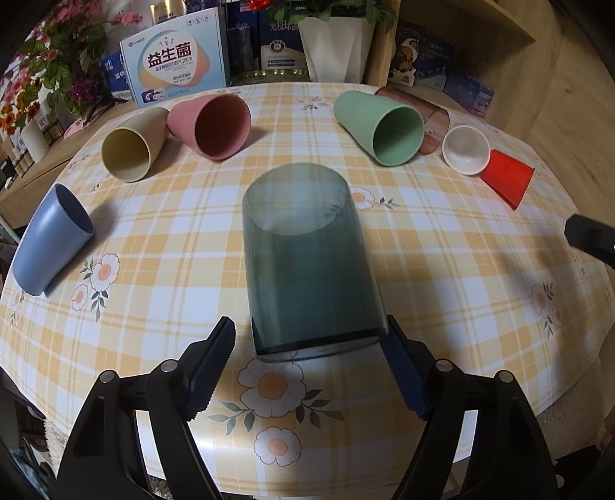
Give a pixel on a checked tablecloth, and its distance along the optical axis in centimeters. (441, 246), 18.0 cm
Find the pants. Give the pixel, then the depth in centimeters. no pants in this image
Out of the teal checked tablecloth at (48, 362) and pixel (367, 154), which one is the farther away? not in view
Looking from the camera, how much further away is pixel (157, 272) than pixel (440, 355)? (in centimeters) 2.6 cm
